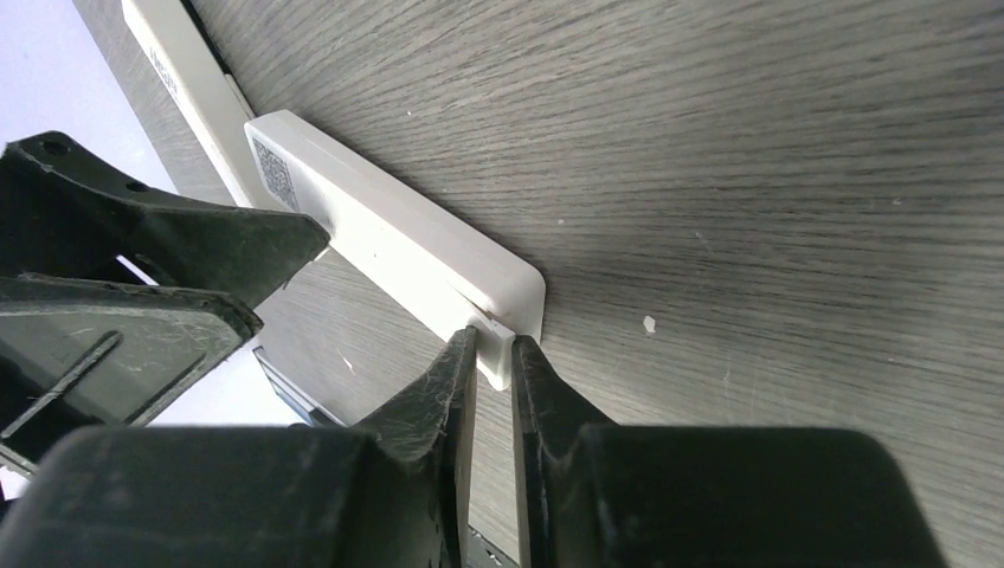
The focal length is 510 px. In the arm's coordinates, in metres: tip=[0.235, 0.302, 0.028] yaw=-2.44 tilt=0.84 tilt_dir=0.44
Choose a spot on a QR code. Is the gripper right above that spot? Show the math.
QR code: pixel (274, 166)
Where the gripper would land: (538, 314)
Error right in the picture ~ -0.123 m
Error up in the picture ~ 0.014 m
Picture right, in the arm's axes = (cos(yaw), sin(yaw)) = (cos(-2.44), sin(-2.44)) = (-0.764, -0.645)
Picture up, in the arm's axes = (-sin(yaw), cos(yaw)) = (0.645, -0.764)
Move = error right * picture right + error up * picture up = -0.123 * (-0.764, -0.645) + 0.014 * (0.645, -0.764) = (0.103, 0.069) m
New position = tip + move = (0.235, 0.302) + (0.103, 0.069) = (0.338, 0.371) m
Distance to move = sqrt(0.103**2 + 0.069**2) = 0.124 m
Lined up (within 0.02 m)? 0.124 >= 0.02, so no
